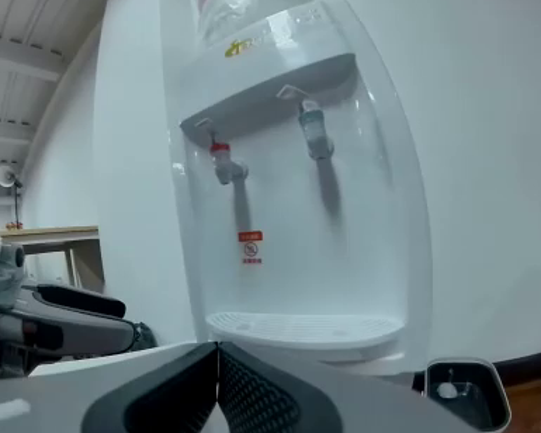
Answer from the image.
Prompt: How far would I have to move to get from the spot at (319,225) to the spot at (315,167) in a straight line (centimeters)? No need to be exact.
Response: 6

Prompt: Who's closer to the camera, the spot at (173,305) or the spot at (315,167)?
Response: spot at (315,167)

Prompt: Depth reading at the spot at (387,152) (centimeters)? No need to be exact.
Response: 20

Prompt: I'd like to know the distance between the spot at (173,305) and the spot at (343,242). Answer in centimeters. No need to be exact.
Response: 49

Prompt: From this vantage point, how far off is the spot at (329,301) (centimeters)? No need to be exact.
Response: 23

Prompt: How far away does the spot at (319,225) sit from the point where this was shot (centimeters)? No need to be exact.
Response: 24

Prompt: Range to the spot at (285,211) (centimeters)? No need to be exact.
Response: 26

